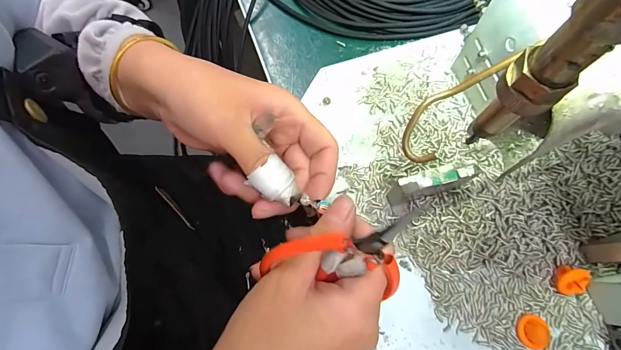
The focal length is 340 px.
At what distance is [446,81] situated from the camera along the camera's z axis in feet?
0.884

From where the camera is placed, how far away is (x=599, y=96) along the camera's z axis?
0.423 ft

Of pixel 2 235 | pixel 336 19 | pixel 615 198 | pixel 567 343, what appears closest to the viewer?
pixel 2 235

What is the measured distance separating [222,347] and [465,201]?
0.176 meters

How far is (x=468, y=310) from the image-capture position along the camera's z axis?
22.1 cm

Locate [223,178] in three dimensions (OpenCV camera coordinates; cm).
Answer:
(-5.1, 0.2, 20.1)

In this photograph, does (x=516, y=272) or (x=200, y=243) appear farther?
(x=200, y=243)

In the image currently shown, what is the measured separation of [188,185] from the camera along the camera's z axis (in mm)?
389

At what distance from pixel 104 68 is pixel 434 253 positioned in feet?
0.823

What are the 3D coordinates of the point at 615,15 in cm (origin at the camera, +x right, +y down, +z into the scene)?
(7.0, -3.7, 7.9)

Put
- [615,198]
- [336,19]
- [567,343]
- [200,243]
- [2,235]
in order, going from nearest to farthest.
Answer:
1. [2,235]
2. [567,343]
3. [615,198]
4. [336,19]
5. [200,243]

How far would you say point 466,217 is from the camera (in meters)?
0.231

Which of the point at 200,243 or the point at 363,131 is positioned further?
the point at 200,243

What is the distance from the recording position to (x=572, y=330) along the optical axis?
0.709 ft

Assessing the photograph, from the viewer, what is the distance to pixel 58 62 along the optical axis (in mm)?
201

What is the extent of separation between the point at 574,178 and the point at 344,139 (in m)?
0.165

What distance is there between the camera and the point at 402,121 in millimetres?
260

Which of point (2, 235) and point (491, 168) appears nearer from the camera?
point (2, 235)

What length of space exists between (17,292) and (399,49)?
0.301m

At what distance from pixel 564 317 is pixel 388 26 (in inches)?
9.95

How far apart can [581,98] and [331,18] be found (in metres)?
0.219

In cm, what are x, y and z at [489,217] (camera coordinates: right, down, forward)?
(12.2, 2.9, 23.1)

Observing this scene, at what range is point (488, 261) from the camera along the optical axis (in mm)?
228
